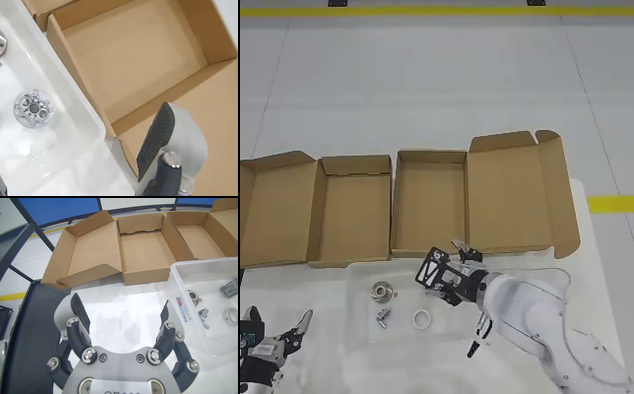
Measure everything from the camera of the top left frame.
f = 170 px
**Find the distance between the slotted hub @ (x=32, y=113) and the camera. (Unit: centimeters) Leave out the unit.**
25.1

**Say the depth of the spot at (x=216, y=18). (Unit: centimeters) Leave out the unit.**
39.5

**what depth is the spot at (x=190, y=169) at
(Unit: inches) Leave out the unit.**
3.5

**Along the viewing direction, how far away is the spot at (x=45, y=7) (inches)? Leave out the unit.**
11.6

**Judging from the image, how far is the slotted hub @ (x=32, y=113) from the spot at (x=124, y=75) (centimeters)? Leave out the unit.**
19.2

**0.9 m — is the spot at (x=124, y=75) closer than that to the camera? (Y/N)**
Y

